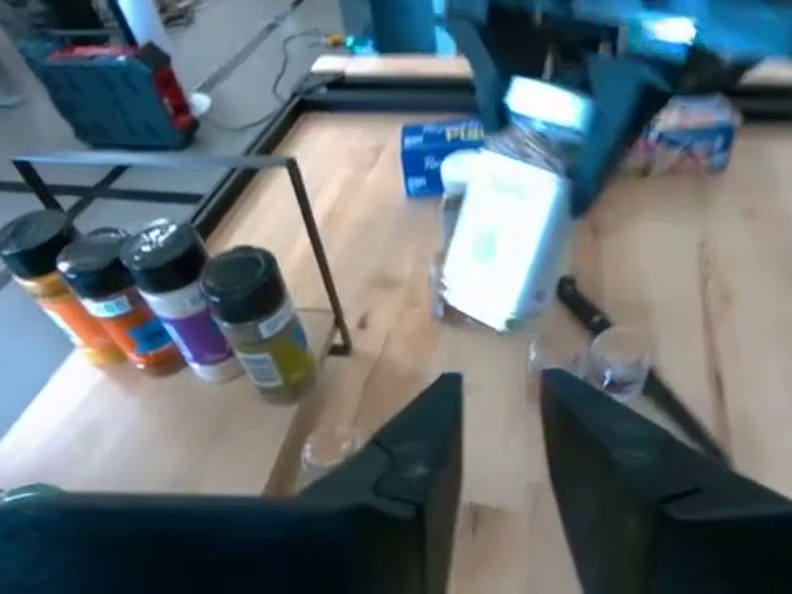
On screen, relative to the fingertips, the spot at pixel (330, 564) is lower.
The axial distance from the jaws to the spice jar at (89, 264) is 20.2 cm.
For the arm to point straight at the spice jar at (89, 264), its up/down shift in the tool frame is 3.1 cm down.
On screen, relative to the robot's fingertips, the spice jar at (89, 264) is higher.
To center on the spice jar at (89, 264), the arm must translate left.
